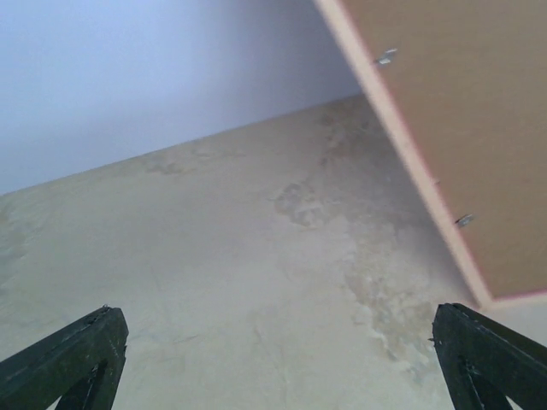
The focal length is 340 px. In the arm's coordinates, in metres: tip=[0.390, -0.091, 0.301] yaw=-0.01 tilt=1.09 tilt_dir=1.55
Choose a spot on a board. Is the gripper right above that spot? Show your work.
Board: at (458, 98)
Going straight down, the gripper lands: below the image
Error right in the image ~ 0.162 m
Error up in the image ~ 0.222 m
Image right, in the arm's axes = (cos(yaw), sin(yaw)) = (cos(-0.01), sin(-0.01)) = (1.000, -0.010)
Image up, in the arm's axes = (-sin(yaw), cos(yaw)) = (0.010, 1.000)
Move = error right * image right + error up * image up = 0.162 * (1.000, -0.010) + 0.222 * (0.010, 1.000) = (0.164, 0.220) m
New position = tip + move = (0.390, -0.091) + (0.164, 0.220) = (0.554, 0.129) m
Length of the move = sqrt(0.164**2 + 0.220**2) = 0.274 m
Lined up (within 0.02 m)? 0.274 >= 0.02, so no
